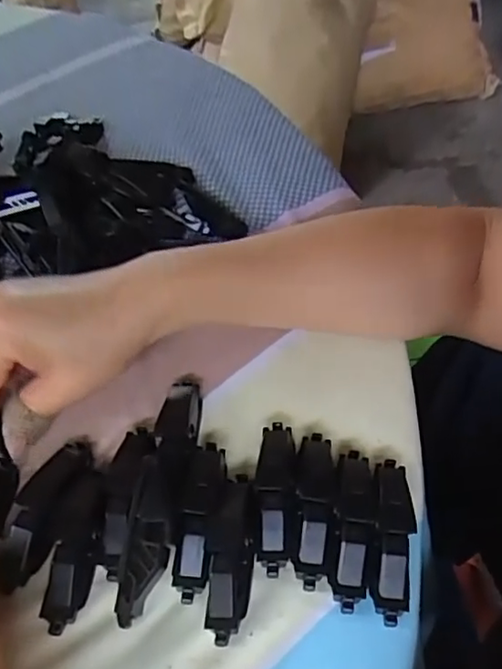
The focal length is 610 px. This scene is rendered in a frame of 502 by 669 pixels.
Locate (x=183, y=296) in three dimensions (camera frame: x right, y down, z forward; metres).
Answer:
(-0.034, -0.018, 0.325)

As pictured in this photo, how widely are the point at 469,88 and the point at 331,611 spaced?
213.8cm

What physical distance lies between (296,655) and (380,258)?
8.31 inches

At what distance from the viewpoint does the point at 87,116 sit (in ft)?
1.847

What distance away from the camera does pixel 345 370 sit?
360 mm

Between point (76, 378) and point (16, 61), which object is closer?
point (76, 378)

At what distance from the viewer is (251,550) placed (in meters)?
0.284

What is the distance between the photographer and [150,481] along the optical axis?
11.51 inches

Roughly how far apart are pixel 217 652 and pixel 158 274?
0.188 meters

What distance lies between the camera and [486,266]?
0.341 m

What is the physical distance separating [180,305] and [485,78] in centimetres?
210.3

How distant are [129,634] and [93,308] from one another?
15.7 centimetres

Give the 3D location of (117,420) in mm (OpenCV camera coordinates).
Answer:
(-75, 50, 350)

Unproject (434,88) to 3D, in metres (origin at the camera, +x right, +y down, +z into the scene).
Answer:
(0.592, -0.771, 2.009)

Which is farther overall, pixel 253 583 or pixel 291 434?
pixel 291 434

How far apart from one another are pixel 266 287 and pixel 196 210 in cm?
12.6

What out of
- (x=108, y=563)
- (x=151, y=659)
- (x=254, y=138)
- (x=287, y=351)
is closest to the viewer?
(x=151, y=659)

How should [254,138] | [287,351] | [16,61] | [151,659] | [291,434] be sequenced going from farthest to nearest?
[16,61] > [254,138] > [287,351] > [291,434] > [151,659]

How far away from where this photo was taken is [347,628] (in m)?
0.259

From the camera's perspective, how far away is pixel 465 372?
0.469 m

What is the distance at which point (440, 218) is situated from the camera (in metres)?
0.350

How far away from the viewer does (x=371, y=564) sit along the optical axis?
273mm

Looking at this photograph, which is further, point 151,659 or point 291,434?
point 291,434
